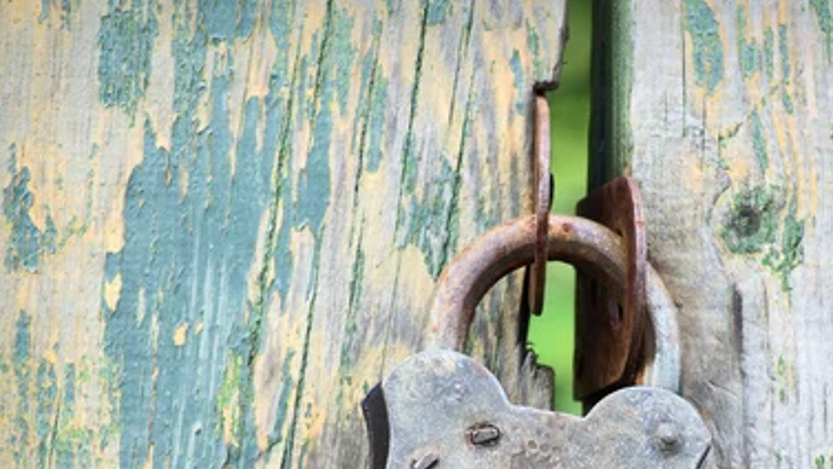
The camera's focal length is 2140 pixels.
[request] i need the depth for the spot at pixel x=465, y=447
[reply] 49.6 cm
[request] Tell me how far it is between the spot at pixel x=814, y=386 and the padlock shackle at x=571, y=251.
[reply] 7.4 cm
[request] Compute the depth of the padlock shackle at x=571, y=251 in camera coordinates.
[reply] 51.5 cm
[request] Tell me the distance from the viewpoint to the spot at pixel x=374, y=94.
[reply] 53.5 cm
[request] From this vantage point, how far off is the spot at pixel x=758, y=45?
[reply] 54.3 cm
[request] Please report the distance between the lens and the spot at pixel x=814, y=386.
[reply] 54.2 cm
